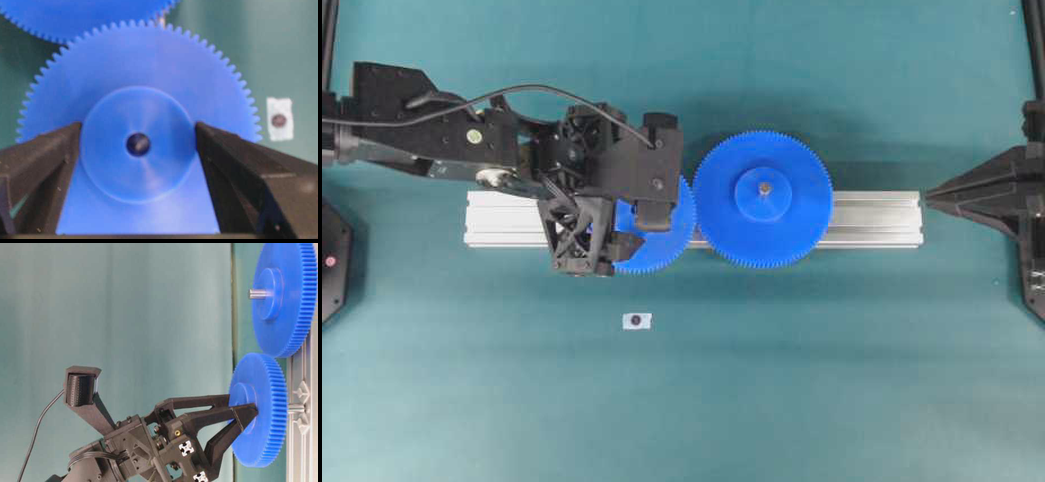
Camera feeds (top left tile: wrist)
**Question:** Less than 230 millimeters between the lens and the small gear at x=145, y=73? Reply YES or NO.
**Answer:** YES.

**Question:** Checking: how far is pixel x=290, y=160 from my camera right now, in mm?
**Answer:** 108 millimeters.

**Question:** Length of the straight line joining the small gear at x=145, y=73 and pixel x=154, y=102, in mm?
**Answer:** 16 millimeters.

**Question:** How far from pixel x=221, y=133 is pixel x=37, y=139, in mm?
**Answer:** 76 millimeters.

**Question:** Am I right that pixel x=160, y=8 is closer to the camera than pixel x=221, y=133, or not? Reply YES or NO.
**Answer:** NO.

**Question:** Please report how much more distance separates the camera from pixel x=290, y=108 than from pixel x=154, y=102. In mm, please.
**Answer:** 77 millimeters.

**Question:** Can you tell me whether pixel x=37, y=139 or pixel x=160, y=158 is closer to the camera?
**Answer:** Pixel x=37, y=139.

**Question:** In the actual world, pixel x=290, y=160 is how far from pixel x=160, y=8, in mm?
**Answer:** 108 millimeters.

